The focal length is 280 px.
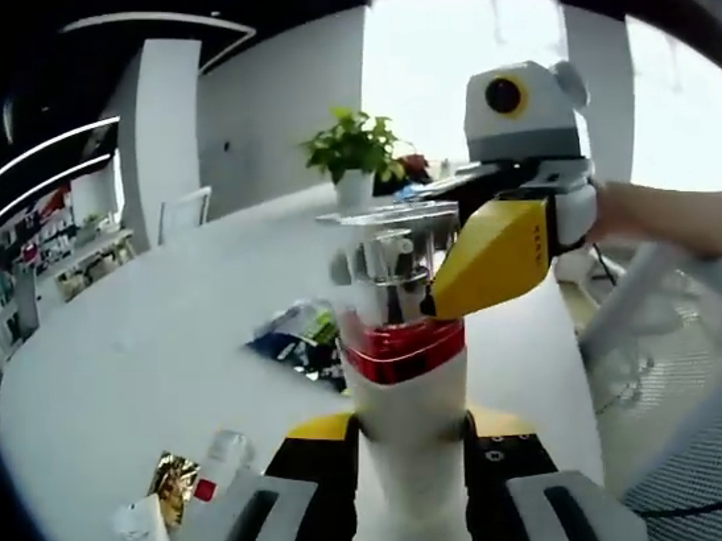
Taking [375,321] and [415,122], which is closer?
[375,321]

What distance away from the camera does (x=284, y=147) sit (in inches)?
96.43

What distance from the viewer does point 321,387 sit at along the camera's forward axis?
23.1 cm

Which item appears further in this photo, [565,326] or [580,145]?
[565,326]

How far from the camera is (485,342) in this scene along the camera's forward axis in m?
0.26

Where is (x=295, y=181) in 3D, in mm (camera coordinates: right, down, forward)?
(-649, -858, 2562)

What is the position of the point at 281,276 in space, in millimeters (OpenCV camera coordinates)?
(-134, 8, 460)

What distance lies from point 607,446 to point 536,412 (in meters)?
0.08

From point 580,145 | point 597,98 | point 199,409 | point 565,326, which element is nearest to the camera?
point 580,145

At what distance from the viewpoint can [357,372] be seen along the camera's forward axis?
8.3 centimetres

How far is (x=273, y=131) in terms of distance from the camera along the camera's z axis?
241.1cm

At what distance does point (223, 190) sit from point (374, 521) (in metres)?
3.31

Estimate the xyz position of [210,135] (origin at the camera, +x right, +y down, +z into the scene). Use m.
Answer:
(-1.765, -1.557, 2.606)

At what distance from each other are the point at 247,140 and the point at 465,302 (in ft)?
10.05

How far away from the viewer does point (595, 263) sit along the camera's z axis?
101.8 cm

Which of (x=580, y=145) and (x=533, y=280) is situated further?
(x=580, y=145)

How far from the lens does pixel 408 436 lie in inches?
3.15

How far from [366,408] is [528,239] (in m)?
0.08

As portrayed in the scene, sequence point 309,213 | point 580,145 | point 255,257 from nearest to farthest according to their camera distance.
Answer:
point 580,145 → point 255,257 → point 309,213

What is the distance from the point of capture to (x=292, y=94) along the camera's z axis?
2212 millimetres

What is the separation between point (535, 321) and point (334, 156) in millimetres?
833

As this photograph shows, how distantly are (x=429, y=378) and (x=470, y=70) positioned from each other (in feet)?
7.96

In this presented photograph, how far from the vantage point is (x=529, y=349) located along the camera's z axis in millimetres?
241
